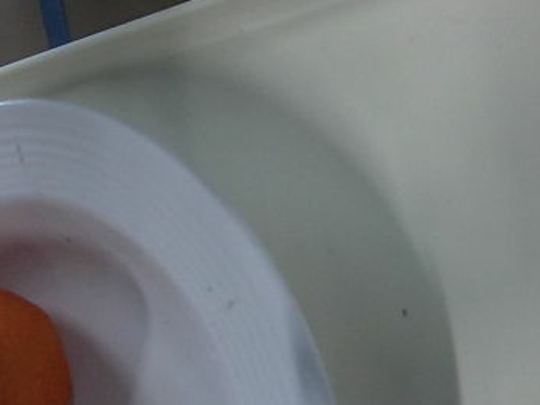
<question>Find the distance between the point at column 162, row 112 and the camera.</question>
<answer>237 millimetres</answer>
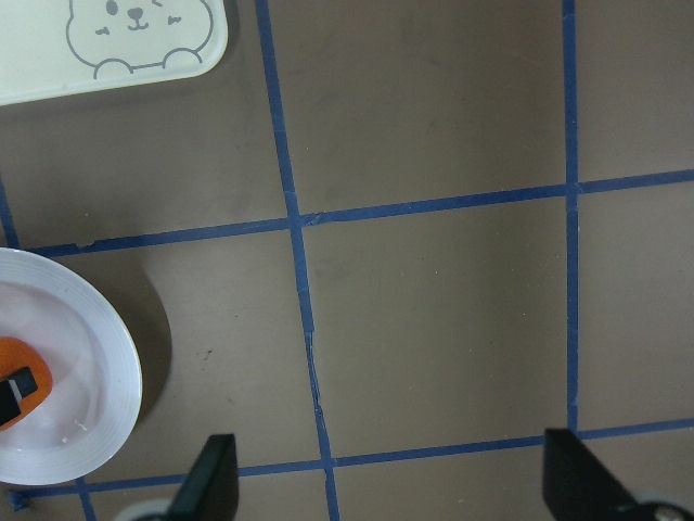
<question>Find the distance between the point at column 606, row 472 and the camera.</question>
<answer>119 millimetres</answer>
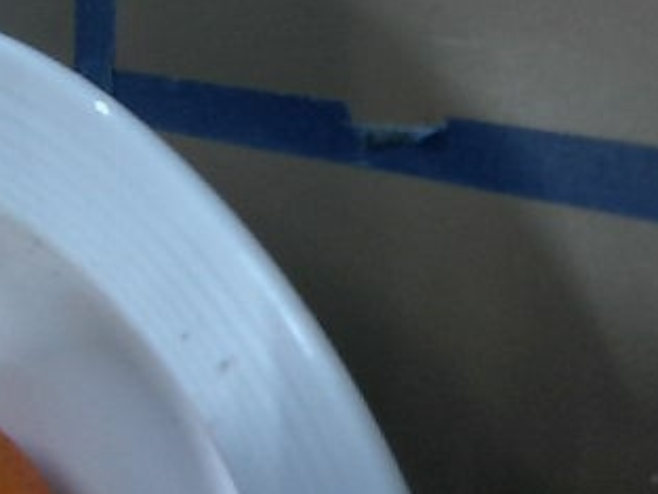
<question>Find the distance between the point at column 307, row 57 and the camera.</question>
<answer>155 millimetres</answer>
